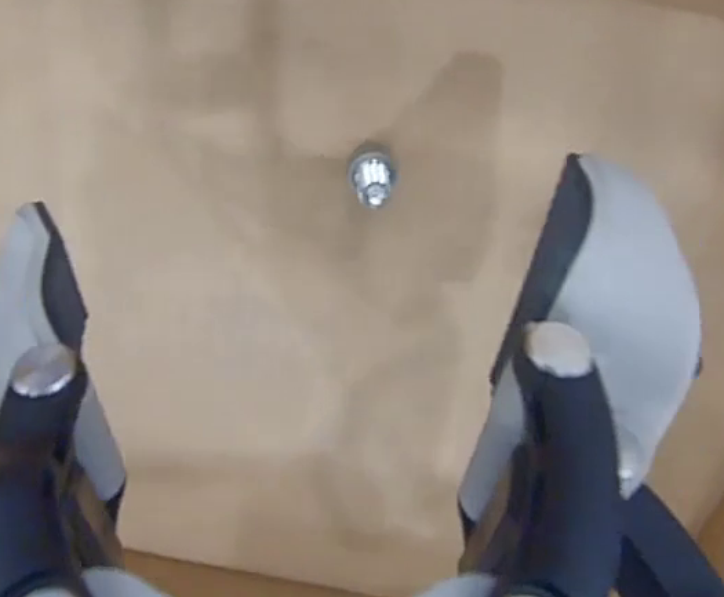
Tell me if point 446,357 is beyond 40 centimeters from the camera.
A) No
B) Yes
A
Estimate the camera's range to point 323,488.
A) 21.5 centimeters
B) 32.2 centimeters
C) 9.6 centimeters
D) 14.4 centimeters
A
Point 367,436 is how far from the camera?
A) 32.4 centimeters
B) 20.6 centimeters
B
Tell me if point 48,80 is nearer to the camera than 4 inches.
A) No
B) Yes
A
